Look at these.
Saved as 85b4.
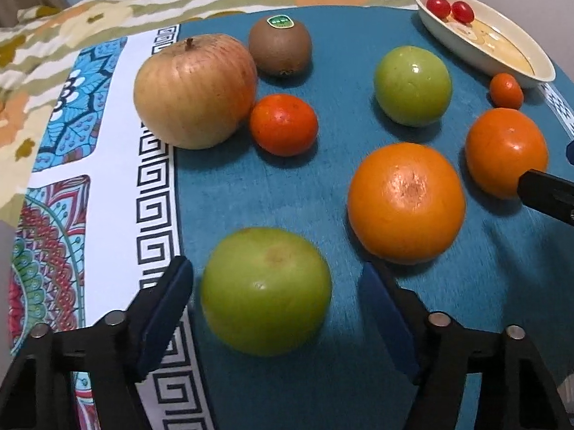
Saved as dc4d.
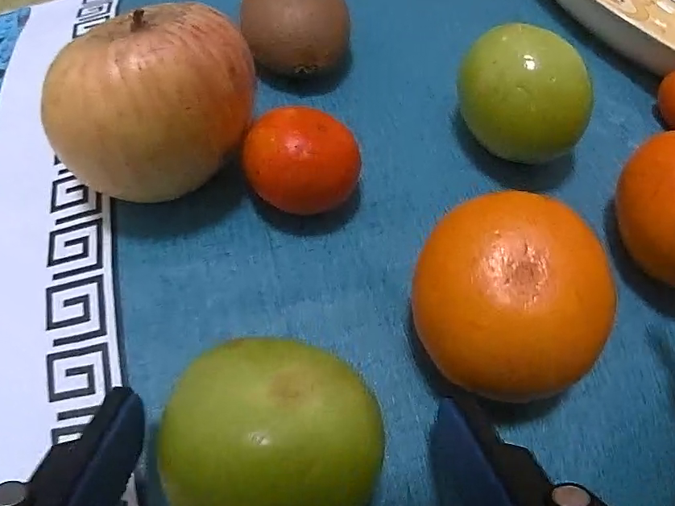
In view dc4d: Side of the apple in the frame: left.
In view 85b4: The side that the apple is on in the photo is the left.
